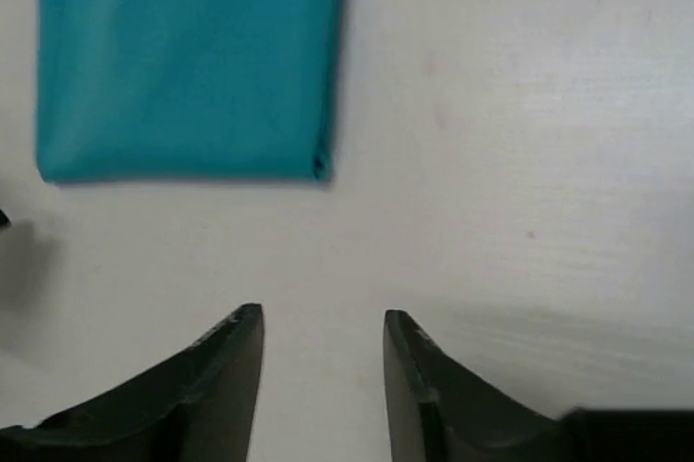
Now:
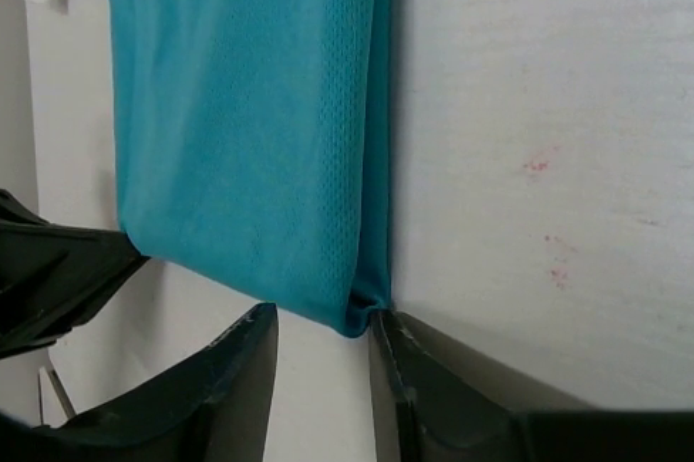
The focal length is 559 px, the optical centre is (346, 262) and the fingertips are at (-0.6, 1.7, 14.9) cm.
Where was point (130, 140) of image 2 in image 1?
[56, 84]
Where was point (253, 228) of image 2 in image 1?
[228, 125]
